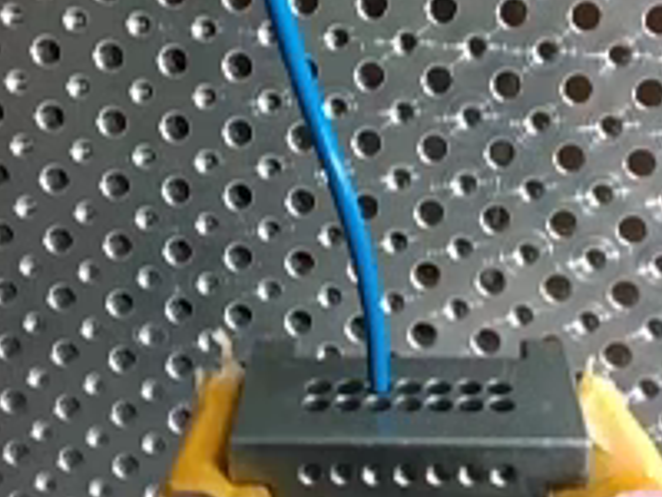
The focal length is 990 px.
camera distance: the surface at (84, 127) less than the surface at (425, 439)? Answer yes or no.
No
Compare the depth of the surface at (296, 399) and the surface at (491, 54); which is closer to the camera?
The surface at (296, 399)
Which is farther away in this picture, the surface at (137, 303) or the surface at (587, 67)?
The surface at (137, 303)
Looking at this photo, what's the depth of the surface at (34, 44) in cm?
31.3 centimeters
